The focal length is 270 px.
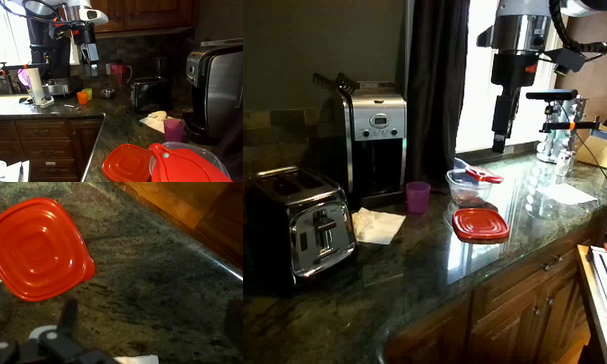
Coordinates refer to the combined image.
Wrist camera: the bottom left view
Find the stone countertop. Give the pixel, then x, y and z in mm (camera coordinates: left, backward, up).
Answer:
(152,269), at (-50, -451, 5)

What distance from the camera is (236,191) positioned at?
107.8cm

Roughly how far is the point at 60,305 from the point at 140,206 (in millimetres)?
218

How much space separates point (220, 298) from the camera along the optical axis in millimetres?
466

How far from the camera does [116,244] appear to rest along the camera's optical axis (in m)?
0.439

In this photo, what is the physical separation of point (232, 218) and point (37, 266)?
2.485 ft

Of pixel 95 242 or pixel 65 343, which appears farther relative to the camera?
pixel 95 242

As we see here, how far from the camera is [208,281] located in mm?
456

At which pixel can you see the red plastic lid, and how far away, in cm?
[37, 251], 44.1 cm

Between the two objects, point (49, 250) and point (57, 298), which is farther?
point (57, 298)

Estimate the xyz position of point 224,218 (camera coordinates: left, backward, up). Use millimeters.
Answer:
(-371, -1041, 199)

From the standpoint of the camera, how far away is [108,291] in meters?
0.467

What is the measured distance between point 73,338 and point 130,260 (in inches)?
12.71

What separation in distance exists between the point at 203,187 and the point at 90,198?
1.021 meters

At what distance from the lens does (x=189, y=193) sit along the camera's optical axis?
131.7cm

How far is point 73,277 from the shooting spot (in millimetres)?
444

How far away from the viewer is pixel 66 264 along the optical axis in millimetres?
442

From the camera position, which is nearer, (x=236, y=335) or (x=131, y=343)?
(x=236, y=335)

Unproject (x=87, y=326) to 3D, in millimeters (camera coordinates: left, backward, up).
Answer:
(63, -492, -97)
